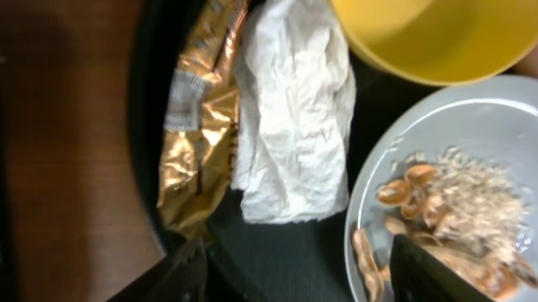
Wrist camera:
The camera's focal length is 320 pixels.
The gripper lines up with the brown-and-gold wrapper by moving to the left.
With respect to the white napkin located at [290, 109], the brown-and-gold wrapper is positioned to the left in the frame.
